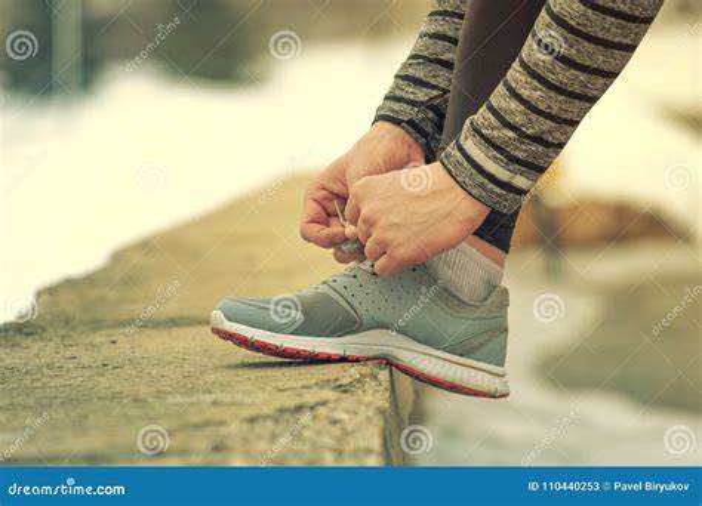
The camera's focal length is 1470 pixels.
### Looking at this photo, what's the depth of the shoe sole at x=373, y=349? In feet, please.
4.8 feet

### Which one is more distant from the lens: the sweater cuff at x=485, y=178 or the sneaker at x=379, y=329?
the sneaker

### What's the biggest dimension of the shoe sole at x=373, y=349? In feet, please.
1.0 feet

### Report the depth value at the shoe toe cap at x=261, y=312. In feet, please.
4.7 feet

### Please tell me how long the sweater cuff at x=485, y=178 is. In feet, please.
0.3 feet

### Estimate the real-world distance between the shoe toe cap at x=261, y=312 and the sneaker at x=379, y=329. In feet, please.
0.4 feet

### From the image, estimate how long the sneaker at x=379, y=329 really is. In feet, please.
1.0 feet

